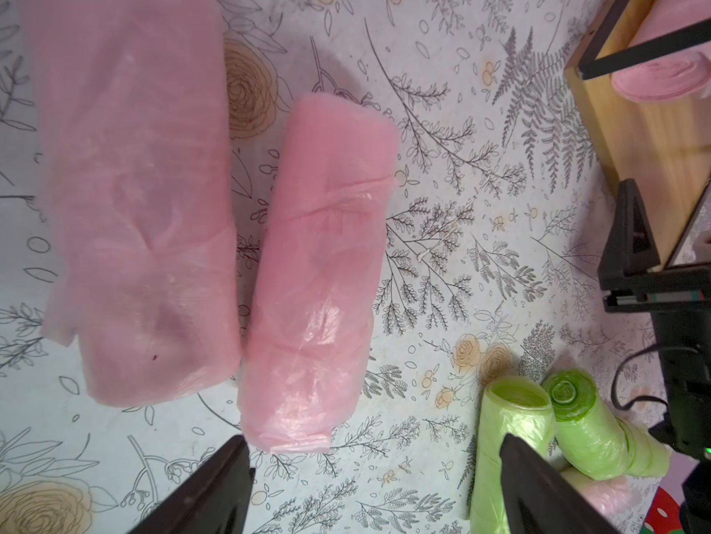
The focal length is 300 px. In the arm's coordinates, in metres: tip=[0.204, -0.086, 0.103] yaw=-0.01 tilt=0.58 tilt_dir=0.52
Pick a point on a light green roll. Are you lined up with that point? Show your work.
Light green roll: pixel (591, 436)
Going straight down, the gripper lands at: (331, 380)
Gap right in the image ≈ 0.245 m
Gap up in the image ≈ -0.119 m
Image right, in the arm's axes = (cos(yaw), sin(yaw)) = (cos(-0.01), sin(-0.01)) = (1.000, -0.010)
Image up, in the arm's axes = (-sin(yaw), cos(yaw)) = (0.010, 1.000)
Move = gap right × image right + gap up × image up = 0.245 × (1.000, -0.010) + (-0.119) × (0.010, 1.000) = (0.244, -0.121) m
Goal = tip + move = (0.204, -0.086) + (0.244, -0.121) = (0.448, -0.207) m
Length of the move = √(0.244² + (-0.121)²) = 0.272 m
Lined up (within 0.02 m)? 0.272 ≥ 0.02, so no
